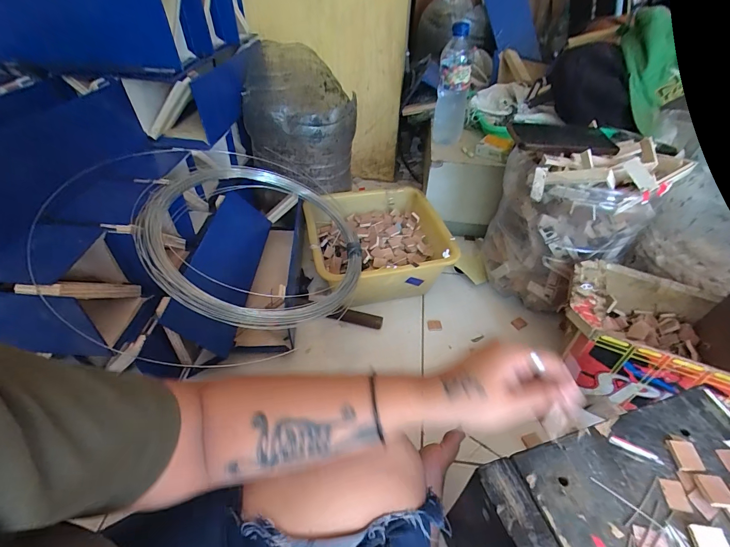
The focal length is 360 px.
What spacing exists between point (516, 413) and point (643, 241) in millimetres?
571

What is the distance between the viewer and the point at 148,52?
543 mm

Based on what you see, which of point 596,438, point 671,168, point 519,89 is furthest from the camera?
point 519,89

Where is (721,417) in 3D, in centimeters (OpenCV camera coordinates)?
(35.3, 14.2, 35.5)

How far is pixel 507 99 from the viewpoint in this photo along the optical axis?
0.890m

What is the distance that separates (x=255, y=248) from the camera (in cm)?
74.0

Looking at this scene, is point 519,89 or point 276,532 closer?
point 276,532

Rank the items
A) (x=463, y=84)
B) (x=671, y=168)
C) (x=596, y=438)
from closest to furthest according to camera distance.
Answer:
1. (x=596, y=438)
2. (x=671, y=168)
3. (x=463, y=84)

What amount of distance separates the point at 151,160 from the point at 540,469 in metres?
0.737

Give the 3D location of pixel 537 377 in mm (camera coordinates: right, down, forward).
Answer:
(134, 81, 278)

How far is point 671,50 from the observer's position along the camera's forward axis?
2.493ft

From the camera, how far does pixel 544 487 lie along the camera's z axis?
1.007 ft

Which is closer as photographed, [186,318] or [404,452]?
[404,452]

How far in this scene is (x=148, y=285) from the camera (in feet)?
1.829

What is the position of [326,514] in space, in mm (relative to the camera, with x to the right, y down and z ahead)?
(-32, 201, 299)

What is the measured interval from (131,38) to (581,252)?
77.8cm

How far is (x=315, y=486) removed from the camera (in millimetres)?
304

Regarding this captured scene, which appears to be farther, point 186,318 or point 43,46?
point 43,46

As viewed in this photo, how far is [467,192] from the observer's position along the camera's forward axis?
81.9cm

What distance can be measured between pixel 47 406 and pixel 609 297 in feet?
2.301

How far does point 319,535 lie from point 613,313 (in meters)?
0.563

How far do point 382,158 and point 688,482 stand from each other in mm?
931

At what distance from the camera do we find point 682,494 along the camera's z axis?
0.305 meters
